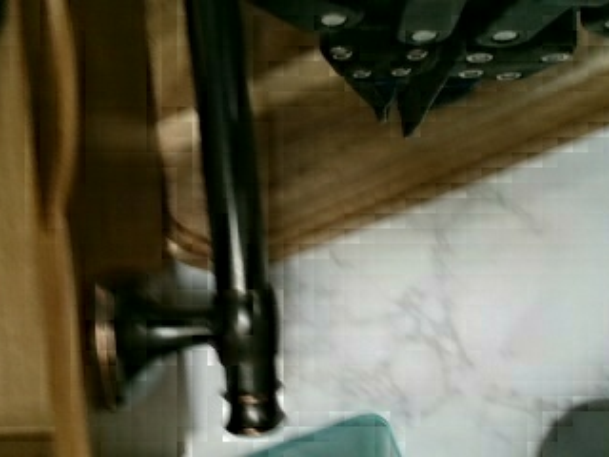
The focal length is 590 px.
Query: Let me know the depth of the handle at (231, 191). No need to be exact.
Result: 226mm
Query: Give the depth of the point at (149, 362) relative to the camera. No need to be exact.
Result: 227mm
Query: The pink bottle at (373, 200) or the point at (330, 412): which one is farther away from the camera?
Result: Can't see any pink bottle
